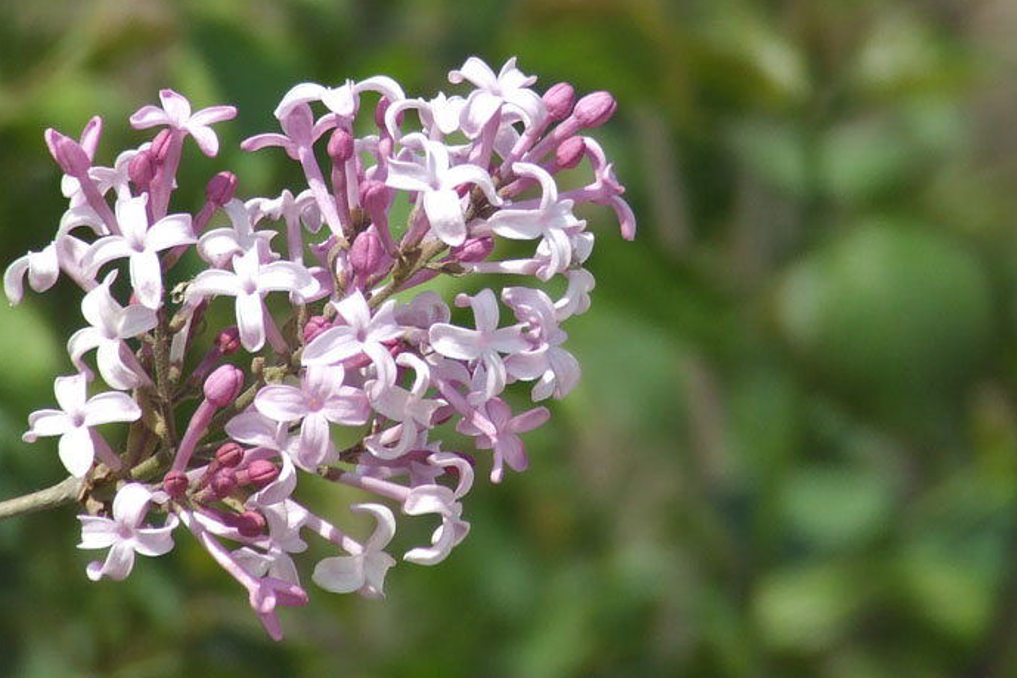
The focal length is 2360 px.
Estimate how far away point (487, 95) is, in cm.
26.9
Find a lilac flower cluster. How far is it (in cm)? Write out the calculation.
Position in the image: (316, 319)
Edge pixels: (73, 474), (613, 111)
Span in pixels = √((613 − 73)² + (474 − 111)²) = 651 px
Real span ≈ 7.4 cm
Depth = focal length × real span ÷ span in pixels = 2360 × 7.4 ÷ 651 = 26.8 cm
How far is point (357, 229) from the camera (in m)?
0.275
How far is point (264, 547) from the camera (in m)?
0.266
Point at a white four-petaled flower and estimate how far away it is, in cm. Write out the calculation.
Position in the image: (78, 420)
Edge pixels: (24, 440), (121, 392)
Span in pixels = √((121 − 24)² + (440 − 392)²) = 108 px
Real span ≈ 1.2 cm
Depth = focal length × real span ÷ span in pixels = 2360 × 1.2 ÷ 108 = 26.2 cm
